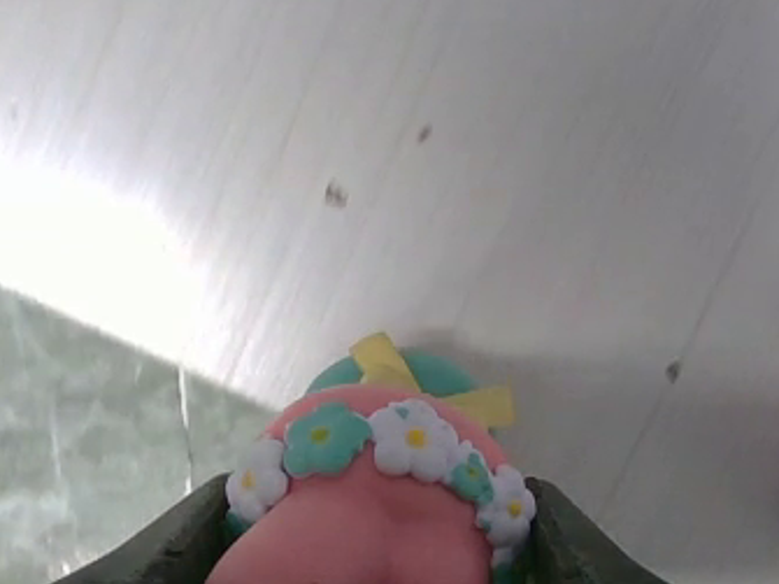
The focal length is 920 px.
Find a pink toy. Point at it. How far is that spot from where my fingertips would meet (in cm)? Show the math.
Where the fingertips would meet: at (379, 501), depth ≈ 14.9 cm
Pink toy: at (382, 510), depth ≈ 11.4 cm
Forward = object depth - fingertip depth = 11.4 - 14.9 = -3.5 cm
Right of the fingertips ≈ 0.2 cm
Down from the fingertips ≈ -0.3 cm
Total distance = √(forward² + right² + down²) = √((-3.5)² + 0.2² + (-0.3)²) = 3.5 cm
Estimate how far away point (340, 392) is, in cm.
13.3
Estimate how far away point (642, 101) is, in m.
0.17
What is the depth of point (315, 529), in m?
0.11
